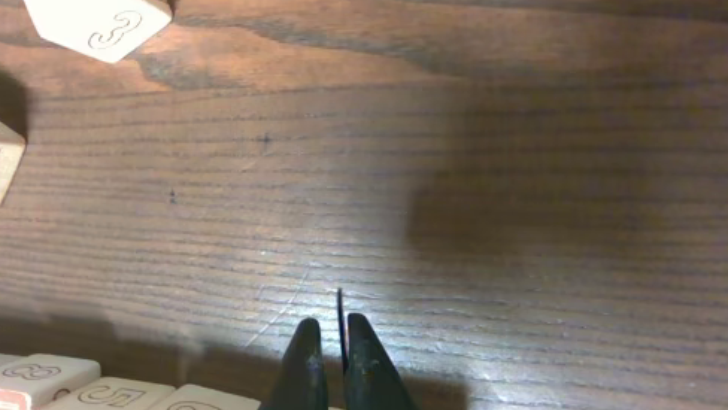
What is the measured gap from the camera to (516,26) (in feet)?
0.443

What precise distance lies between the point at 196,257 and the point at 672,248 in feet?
0.445

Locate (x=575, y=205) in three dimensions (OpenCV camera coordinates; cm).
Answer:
(5.5, 0.0, 13.3)

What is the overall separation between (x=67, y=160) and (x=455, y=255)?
5.49 inches

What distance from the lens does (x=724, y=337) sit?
12.7 cm

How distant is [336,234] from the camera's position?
14.6 cm

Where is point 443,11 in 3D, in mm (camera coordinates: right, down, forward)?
(23, -56, 139)

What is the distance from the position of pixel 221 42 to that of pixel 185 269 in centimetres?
7.6

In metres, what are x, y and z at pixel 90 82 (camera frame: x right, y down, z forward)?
(-0.099, -0.044, 0.164)

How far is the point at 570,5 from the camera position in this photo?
5.21 inches

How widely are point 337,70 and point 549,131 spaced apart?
0.205 feet

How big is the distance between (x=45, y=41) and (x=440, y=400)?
0.606 feet

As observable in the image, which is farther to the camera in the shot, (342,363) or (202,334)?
(202,334)

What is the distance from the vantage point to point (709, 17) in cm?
12.6

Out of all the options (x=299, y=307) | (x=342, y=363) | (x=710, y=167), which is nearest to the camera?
(x=342, y=363)

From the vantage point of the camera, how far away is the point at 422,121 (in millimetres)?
141

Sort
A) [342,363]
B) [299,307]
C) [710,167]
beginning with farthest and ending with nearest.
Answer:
[299,307]
[710,167]
[342,363]

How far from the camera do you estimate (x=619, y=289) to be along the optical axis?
131mm

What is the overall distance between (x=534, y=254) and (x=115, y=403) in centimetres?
13.0

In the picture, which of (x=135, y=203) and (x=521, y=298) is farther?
(x=135, y=203)

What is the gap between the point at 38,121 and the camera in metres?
0.169

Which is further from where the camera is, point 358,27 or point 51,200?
point 51,200

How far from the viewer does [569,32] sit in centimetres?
13.2
